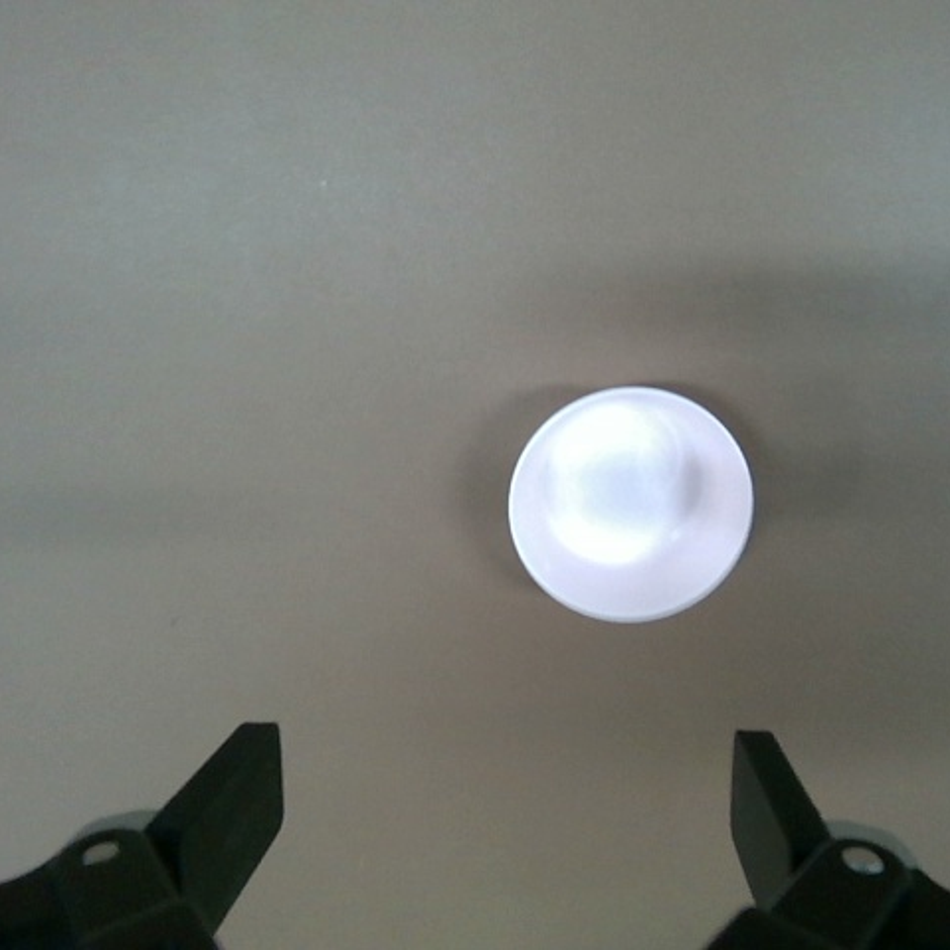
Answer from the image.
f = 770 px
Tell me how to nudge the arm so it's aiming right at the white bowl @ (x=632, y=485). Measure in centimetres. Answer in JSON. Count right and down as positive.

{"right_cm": 5.0, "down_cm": -4.0}

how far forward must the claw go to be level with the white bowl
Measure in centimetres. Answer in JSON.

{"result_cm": 24.5}

